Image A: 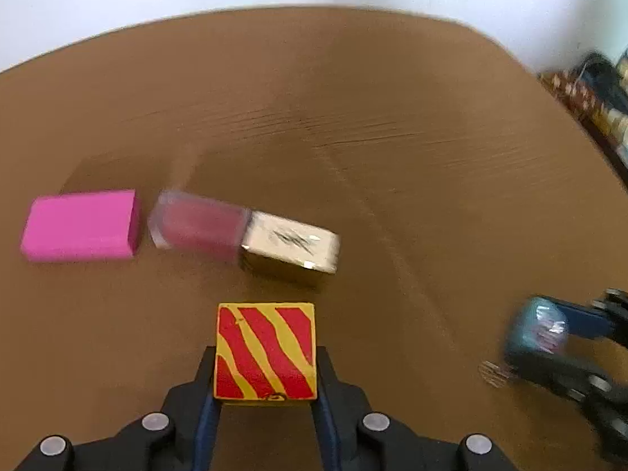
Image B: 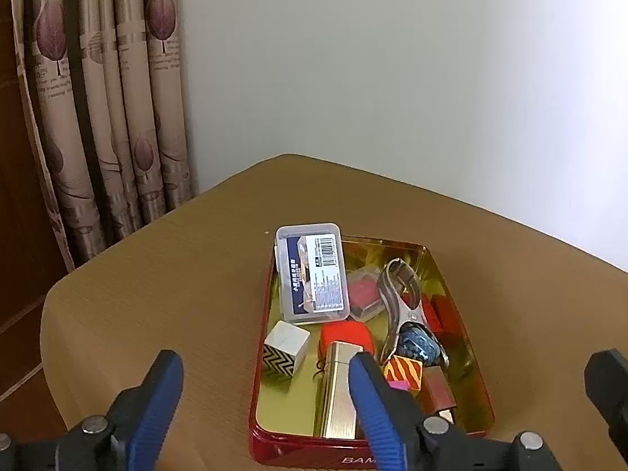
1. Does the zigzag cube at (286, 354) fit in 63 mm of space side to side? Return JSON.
{"value": true}
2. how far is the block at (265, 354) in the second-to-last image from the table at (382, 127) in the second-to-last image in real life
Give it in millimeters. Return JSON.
{"value_mm": 188}
